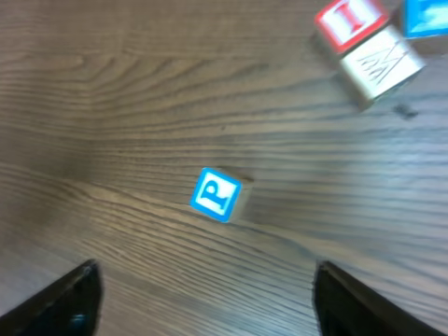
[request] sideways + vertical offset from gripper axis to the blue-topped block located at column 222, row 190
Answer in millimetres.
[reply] Right 10 mm; down 28 mm.
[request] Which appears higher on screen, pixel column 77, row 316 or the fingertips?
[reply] The fingertips.
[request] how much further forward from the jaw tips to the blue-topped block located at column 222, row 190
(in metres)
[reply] Approximately 0.107 m.
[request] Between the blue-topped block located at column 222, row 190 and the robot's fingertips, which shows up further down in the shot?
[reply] The robot's fingertips.
